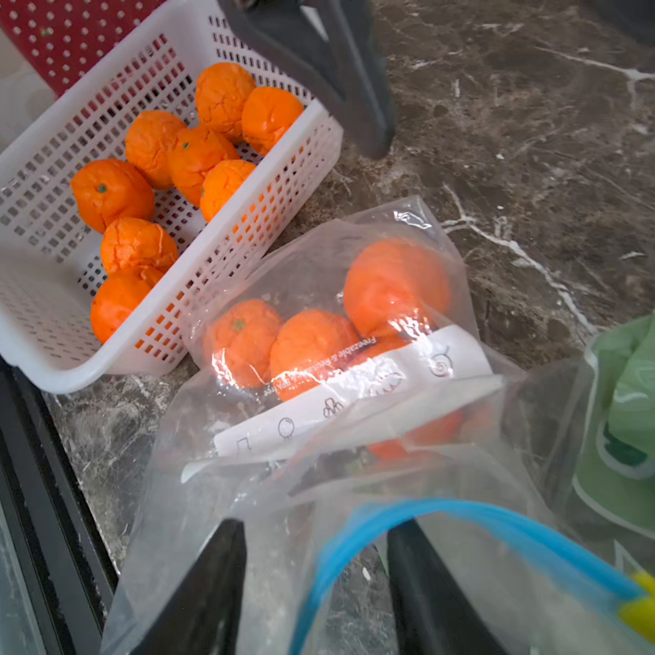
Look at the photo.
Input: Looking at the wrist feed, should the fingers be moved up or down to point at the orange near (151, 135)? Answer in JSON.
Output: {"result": "up"}
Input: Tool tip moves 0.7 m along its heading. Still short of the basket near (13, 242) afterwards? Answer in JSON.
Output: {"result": false}
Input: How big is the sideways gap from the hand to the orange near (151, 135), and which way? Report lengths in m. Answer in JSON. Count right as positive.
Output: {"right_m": -0.168}
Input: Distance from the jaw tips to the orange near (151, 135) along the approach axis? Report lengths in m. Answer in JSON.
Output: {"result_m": 0.343}
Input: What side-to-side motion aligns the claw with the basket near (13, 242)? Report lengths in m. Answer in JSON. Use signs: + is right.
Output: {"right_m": -0.302}
